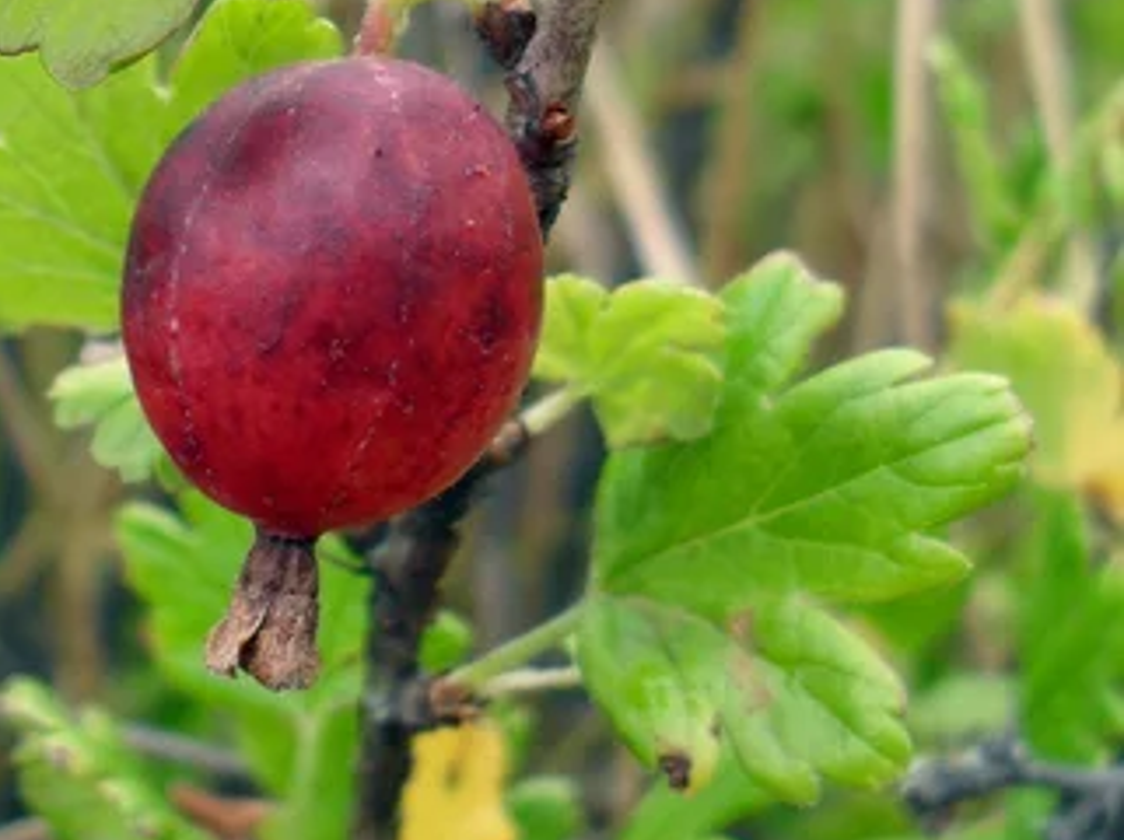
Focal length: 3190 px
Find the depth of the gooseberry. Measure in cm.
10.8 cm
Find the depth of the wilted yellow leaf seen at (453,803). Measure in cm.
15.1 cm
Find the depth of point (625,670). Measure in cm.
12.6 cm
